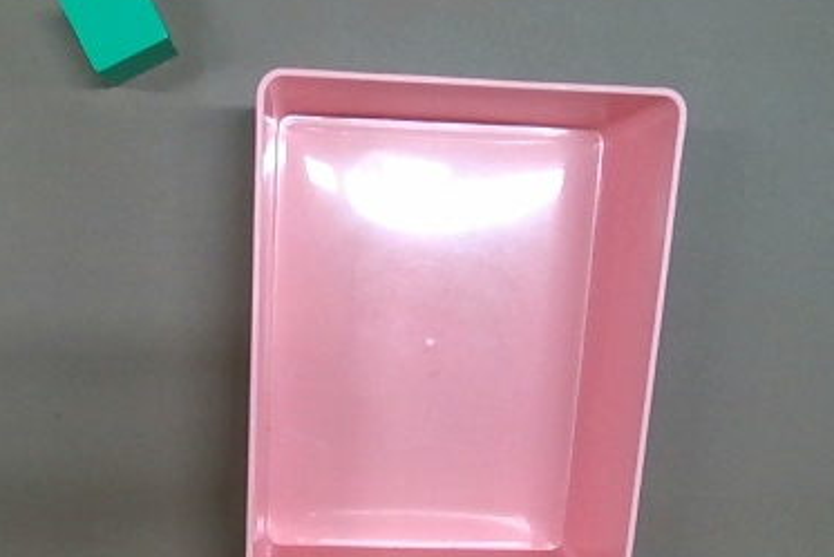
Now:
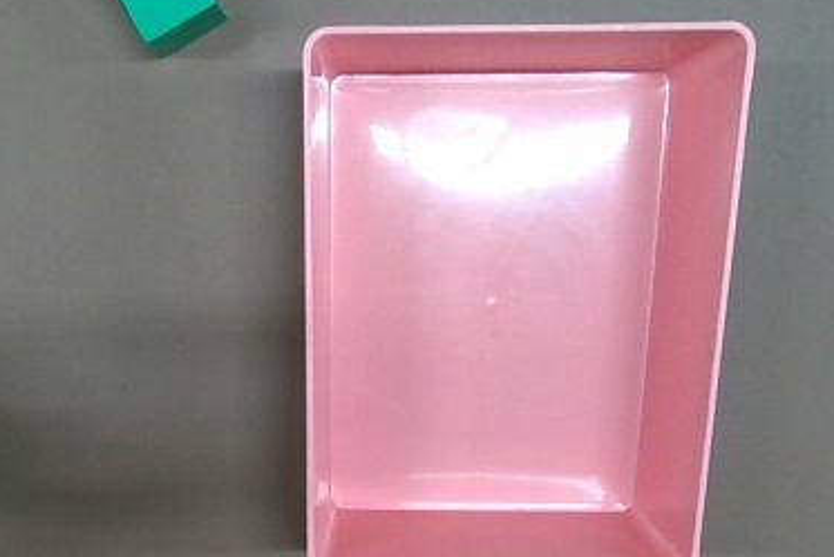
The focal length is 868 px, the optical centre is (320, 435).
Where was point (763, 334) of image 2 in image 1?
[686, 382]
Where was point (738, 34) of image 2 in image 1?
[671, 100]
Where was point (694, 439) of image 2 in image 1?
[624, 482]
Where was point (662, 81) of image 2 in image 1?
[597, 139]
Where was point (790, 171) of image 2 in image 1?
[713, 229]
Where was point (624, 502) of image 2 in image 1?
[554, 541]
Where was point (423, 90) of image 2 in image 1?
[370, 134]
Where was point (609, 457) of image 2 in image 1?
[540, 497]
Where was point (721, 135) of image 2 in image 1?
[653, 193]
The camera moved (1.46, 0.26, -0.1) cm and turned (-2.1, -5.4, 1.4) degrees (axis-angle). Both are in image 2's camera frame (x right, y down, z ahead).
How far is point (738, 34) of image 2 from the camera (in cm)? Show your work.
Same point in image 1: (671, 100)
Lens distortion: small
Corrected for the turn = (671, 100) rotated by (2.1, 5.4, -1.4) degrees = (767, 37)
Parallax in x = 767 − 738 = 29 px
Pixels from centre = 767 − 320 = 447 px
Depth = (focal length × move right − pixels from centre × move ahead) / parallax = (868 × 1.46 − 447 × (-0.1)) / 29 = (1267.28 − (-44.7)) / 29 = 1311.98 / 29 = 45.2 cm
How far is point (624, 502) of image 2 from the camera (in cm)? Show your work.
Same point in image 1: (554, 541)
Lens distortion: small
Corrected for the turn = (554, 541) rotated by (2.1, 5.4, -1.4) degrees = (645, 505)
Parallax in x = 645 − 624 = 21 px
Pixels from centre = 645 − 320 = 325 px
Depth = (focal length × move right − pixels from centre × move ahead) / parallax = (868 × 1.46 − 325 × (-0.1)) / 21 = (1267.28 − (-32.5)) / 21 = 1299.78 / 21 = 61.9 cm
